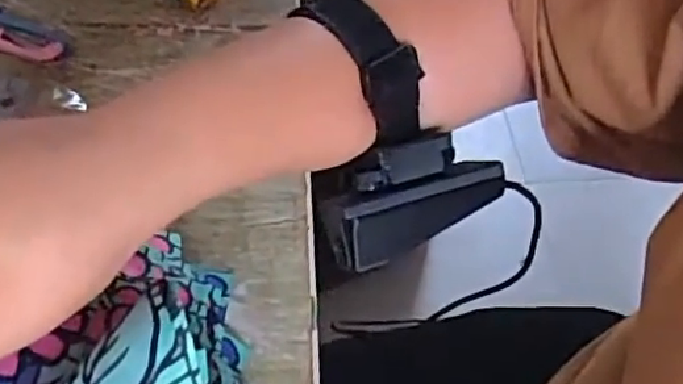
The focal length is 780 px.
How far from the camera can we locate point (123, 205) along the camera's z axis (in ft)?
0.795

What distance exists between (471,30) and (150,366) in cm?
18.5

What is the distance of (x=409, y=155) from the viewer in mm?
300

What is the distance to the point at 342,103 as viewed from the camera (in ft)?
0.935

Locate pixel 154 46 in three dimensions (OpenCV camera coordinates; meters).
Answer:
(-0.117, -0.091, 0.477)

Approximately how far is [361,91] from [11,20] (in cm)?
29.8

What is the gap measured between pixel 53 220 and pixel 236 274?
158 mm

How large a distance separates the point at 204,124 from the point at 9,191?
64 mm

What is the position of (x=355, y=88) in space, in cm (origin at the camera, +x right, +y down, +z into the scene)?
(0.5, -3.9, 28.5)

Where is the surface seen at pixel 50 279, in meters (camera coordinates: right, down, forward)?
(-0.087, 0.025, 0.235)

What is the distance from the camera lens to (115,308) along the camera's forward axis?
0.281 m

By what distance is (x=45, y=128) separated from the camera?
0.254 m

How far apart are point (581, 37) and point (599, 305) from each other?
300 mm

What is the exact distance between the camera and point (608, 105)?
28.4 centimetres

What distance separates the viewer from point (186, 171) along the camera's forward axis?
0.828 feet

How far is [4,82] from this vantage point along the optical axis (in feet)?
1.465

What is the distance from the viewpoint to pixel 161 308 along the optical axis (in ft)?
0.810
